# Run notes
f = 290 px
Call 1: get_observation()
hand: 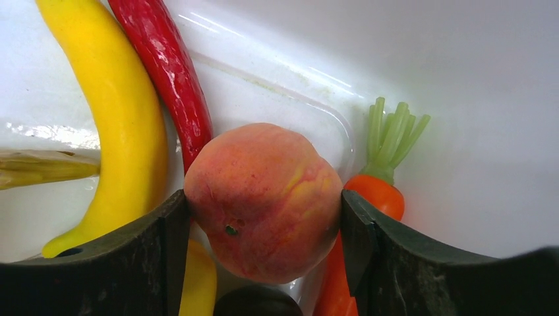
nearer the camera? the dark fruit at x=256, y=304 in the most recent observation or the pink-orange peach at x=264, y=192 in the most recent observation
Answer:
pink-orange peach
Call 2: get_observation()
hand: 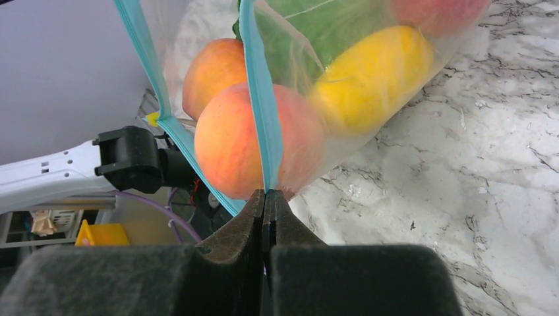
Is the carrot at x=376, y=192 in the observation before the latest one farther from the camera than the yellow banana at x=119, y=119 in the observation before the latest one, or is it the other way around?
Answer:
carrot
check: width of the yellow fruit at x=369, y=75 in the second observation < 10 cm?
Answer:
Yes.
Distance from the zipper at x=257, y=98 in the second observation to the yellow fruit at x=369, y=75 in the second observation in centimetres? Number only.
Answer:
9.3
